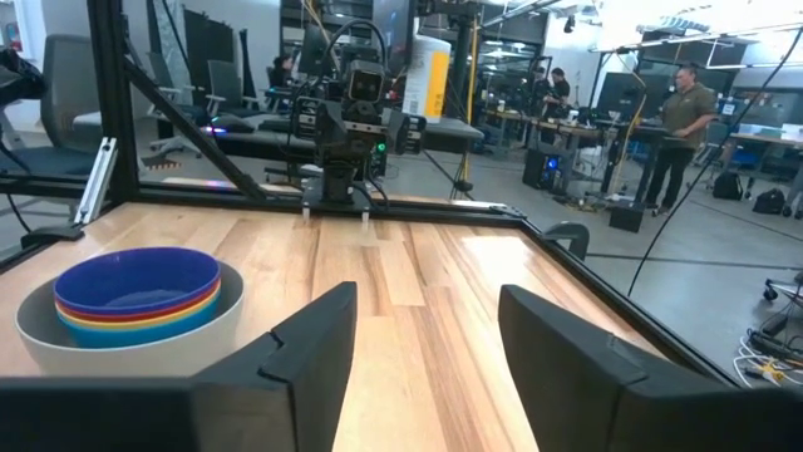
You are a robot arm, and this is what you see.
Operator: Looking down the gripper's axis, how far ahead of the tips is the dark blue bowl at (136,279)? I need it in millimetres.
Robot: 236 mm
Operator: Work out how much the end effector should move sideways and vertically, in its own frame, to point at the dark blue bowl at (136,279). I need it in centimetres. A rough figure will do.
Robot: 25 cm left, 12 cm down
